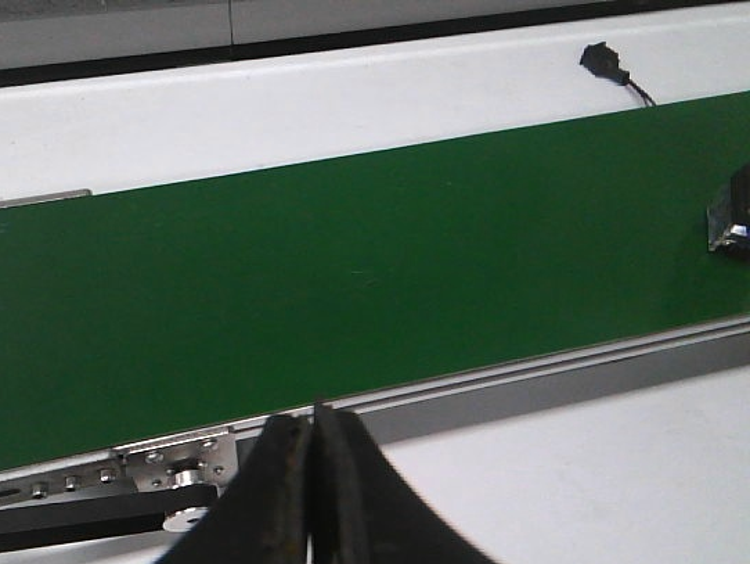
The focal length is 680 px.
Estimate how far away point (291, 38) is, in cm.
55.6
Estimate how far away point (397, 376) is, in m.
0.320
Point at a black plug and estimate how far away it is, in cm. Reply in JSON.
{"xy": [598, 58], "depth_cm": 54.1}
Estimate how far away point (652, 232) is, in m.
0.371
